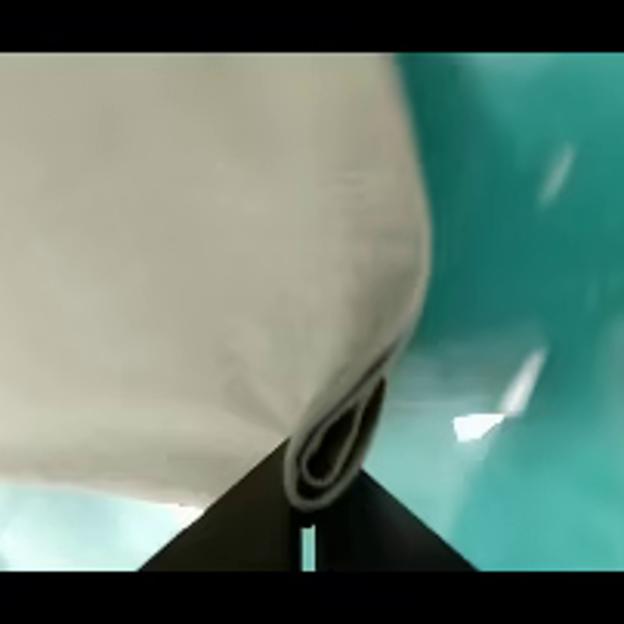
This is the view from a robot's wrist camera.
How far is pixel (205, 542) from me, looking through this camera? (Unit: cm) 10.9 centimeters
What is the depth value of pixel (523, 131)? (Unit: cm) 13.3 centimeters
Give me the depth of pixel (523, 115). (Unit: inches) 5.2 inches
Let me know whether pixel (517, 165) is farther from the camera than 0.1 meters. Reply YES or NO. YES
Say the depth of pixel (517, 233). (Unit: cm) 14.5 centimeters
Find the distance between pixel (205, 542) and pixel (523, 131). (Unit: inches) 3.6 inches
